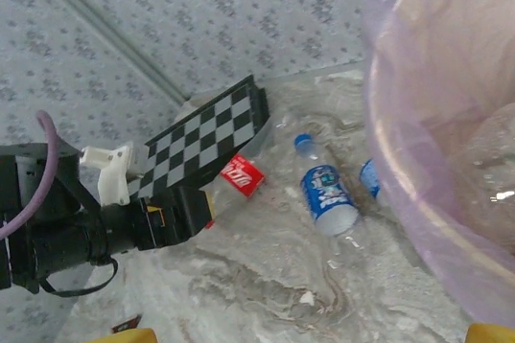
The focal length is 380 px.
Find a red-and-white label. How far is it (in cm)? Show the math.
Location: (240, 171)
Endpoints: (228, 162), (257, 187)
Size in the image = √((257 − 228)² + (187 − 162)²) = 38 px
Physical size ≈ 6.2 cm
Distance from the camera = focal length × physical size / size in the image = 380 × 6.2 / 38 = 62.0 cm
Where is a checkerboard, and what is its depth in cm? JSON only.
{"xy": [188, 154], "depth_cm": 72.1}
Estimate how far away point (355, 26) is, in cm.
63.2
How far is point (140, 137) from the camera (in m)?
0.90
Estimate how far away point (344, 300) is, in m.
0.46
